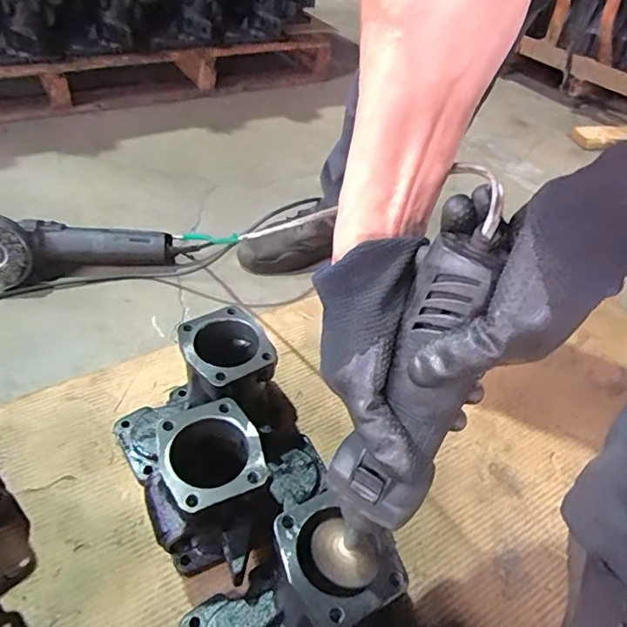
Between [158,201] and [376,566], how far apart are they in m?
0.770

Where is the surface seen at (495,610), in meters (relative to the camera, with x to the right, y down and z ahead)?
(0.185, 0.302, 0.520)

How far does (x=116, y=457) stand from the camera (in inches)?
23.45

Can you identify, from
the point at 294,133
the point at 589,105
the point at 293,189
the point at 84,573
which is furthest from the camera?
the point at 589,105

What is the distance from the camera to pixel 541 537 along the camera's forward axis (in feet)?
1.891

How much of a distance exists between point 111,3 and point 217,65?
0.266m

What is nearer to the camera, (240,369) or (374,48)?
(374,48)

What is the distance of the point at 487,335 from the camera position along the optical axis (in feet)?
0.835

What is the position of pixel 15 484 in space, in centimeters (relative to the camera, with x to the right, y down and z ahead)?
(-32.4, 18.6, 55.6)

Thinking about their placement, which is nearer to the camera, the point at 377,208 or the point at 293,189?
the point at 377,208

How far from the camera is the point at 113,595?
49.6 cm

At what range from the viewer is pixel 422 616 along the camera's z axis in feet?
1.672

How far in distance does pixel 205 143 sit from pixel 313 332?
24.11 inches

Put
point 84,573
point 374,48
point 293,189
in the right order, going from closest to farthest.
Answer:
point 374,48 < point 84,573 < point 293,189

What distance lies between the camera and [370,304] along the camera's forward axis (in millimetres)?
297

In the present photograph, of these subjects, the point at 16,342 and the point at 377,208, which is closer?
the point at 377,208

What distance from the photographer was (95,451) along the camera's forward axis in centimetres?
59.7

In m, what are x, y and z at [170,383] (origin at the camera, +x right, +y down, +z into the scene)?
(-0.188, 0.092, 0.674)

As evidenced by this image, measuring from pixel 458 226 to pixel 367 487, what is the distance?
17.9 centimetres

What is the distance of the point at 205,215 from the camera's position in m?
0.947

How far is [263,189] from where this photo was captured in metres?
1.031

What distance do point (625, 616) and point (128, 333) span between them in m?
0.651

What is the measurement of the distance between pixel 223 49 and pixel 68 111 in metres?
0.398
